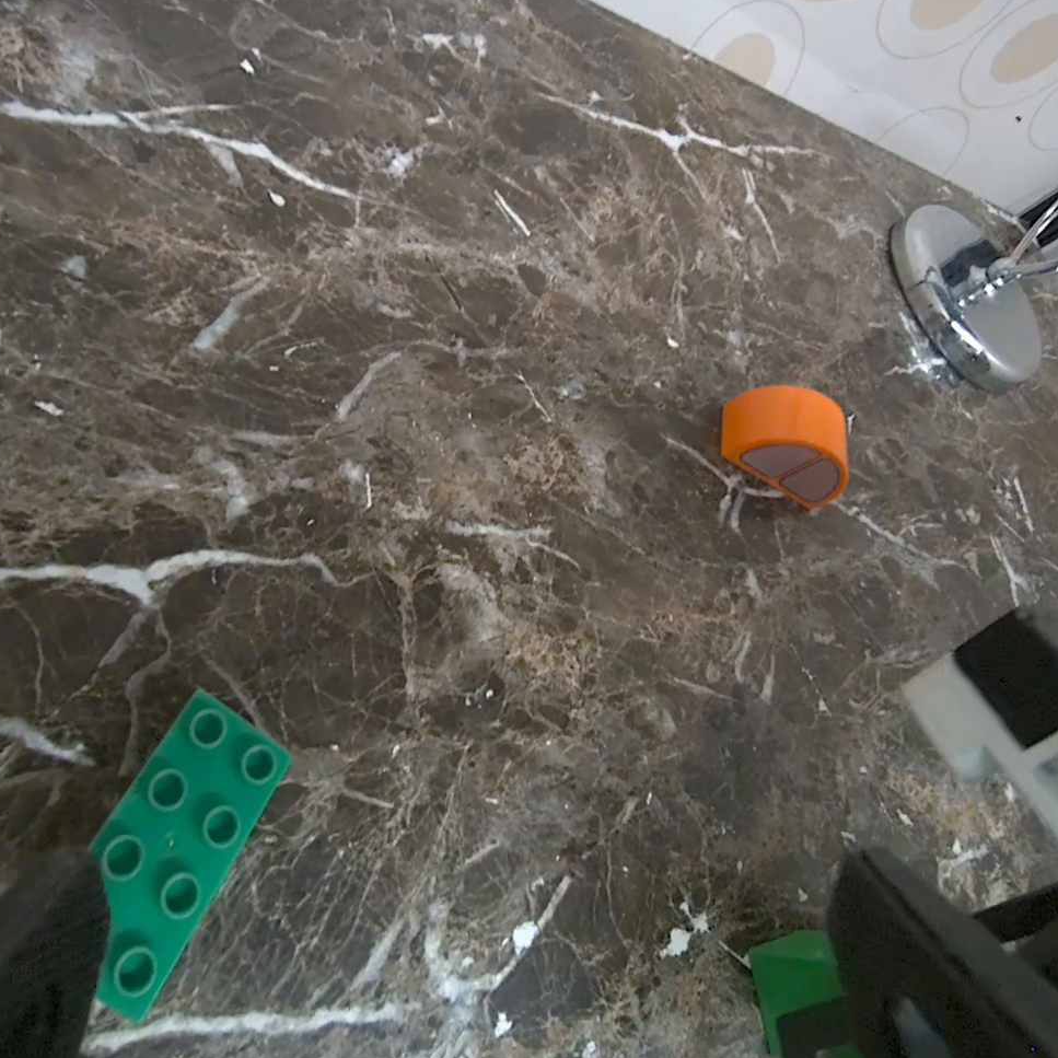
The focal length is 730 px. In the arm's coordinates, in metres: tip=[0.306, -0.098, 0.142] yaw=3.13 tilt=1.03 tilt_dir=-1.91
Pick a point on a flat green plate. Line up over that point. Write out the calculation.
Flat green plate: at (187, 848)
Where the gripper would land: (233, 889)
Gap right in the picture ≈ -0.017 m
Gap up in the picture ≈ 0.009 m
Picture right, in the arm's axes = (cos(yaw), sin(yaw)) = (cos(3.13), sin(3.13)) = (-1.000, 0.012)
Picture up, in the arm's axes = (-sin(yaw), cos(yaw)) = (-0.012, -1.000)
Move = gap right * picture right + gap up * picture up = -0.017 * (-1.000, 0.012) + 0.009 * (-0.012, -1.000) = (0.017, -0.009) m
New position = tip + move = (0.306, -0.098) + (0.017, -0.009) = (0.323, -0.107) m
Distance to move = sqrt(0.017^2 + (-0.009)^2) = 0.019 m
Lined up before the move (within 0.02 m)? 0.019 < 0.02, so yes
